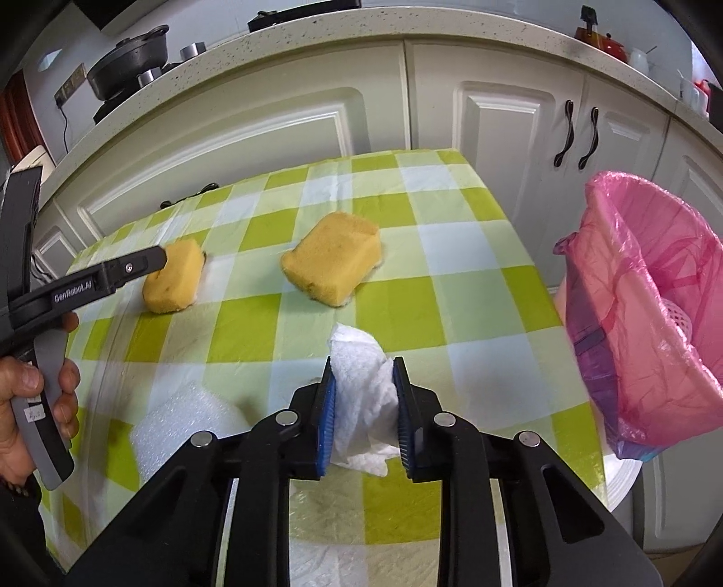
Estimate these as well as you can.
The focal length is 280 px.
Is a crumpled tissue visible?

yes

